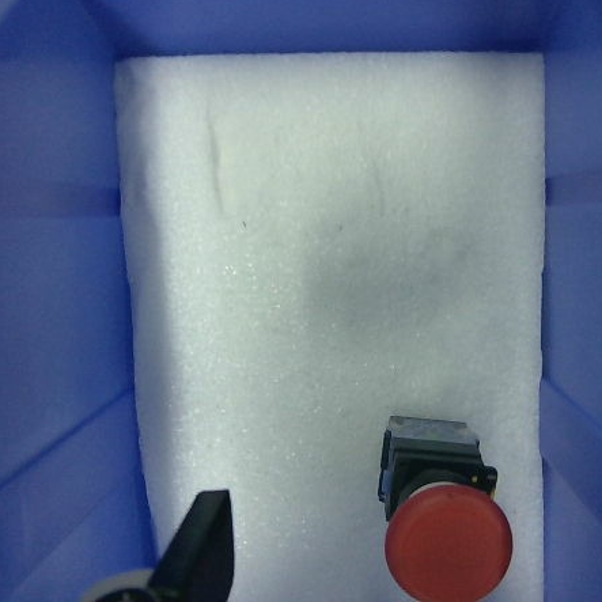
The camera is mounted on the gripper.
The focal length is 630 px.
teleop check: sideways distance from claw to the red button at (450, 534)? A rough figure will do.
Right: 1 cm
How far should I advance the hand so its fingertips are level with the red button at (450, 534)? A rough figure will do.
2 cm
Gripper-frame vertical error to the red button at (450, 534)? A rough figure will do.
Down: 2 cm
